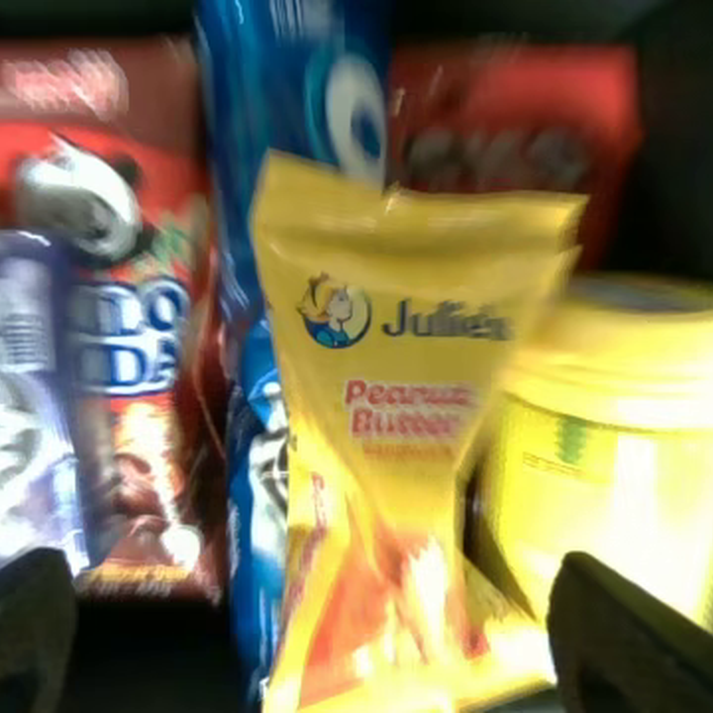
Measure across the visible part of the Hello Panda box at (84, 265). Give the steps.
True size ≈ 13.7 cm
Edges: (64, 42), (115, 596)
Size in the image = √((115 - 64)² + (596 - 42)²) = 556 px
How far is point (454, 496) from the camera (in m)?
0.120
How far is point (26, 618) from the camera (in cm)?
8.2
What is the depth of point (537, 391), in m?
0.130
